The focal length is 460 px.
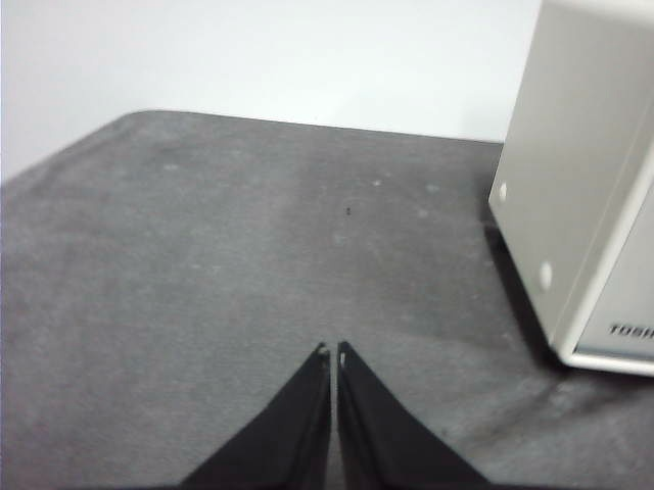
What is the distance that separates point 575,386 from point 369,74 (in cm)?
52.1

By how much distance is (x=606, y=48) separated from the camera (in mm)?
253

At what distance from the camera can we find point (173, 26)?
664 millimetres

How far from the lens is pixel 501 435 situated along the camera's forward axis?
0.26 meters

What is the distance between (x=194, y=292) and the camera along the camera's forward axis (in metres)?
0.34

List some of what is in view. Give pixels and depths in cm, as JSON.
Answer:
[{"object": "oven", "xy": [588, 184], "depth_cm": 25.8}]

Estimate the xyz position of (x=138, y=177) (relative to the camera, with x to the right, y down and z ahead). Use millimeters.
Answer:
(-214, -75, 509)

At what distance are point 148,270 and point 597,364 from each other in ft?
1.03

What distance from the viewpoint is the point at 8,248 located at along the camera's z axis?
0.37m

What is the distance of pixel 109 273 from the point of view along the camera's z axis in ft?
1.17

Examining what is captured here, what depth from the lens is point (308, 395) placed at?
0.09 m

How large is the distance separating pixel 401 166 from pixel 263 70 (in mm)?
263

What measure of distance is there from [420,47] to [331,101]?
0.481 ft

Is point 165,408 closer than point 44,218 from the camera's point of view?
Yes

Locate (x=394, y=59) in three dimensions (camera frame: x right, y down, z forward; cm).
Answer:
(8.6, -26.5, 66.2)

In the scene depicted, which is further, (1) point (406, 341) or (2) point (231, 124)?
(2) point (231, 124)

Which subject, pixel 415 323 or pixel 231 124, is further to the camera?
pixel 231 124

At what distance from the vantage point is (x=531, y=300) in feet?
1.04
